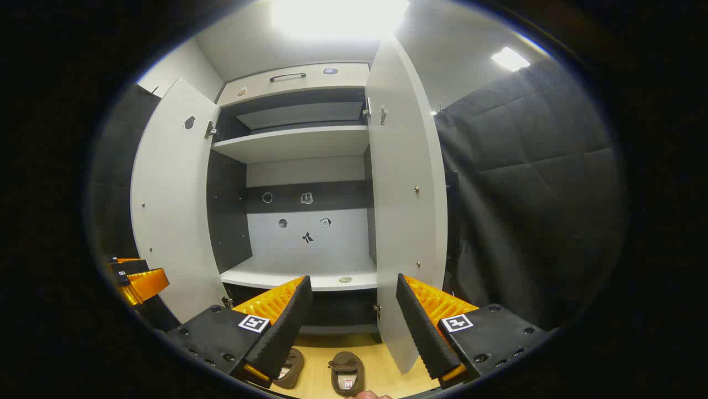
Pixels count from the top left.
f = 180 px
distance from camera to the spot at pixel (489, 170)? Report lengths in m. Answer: roughly 0.71 m
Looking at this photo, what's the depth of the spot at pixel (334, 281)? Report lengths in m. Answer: roughly 0.41 m
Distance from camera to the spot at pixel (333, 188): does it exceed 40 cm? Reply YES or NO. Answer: YES
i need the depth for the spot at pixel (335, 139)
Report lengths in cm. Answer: roughly 51 cm
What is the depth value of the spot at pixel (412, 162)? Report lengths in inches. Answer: roughly 7 in
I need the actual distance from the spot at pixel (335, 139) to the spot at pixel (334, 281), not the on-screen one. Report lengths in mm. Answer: roughly 461 mm
